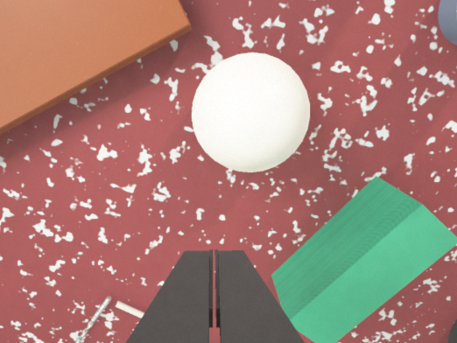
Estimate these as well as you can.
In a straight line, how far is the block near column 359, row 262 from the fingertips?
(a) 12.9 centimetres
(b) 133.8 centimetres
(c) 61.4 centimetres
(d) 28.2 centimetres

a

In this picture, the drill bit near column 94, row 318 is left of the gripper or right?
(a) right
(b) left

b

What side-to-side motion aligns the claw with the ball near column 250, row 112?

1.8 centimetres to the right

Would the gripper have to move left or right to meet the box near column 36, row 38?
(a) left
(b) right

a

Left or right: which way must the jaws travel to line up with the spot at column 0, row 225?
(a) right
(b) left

b

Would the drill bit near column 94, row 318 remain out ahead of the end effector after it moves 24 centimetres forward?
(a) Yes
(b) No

b

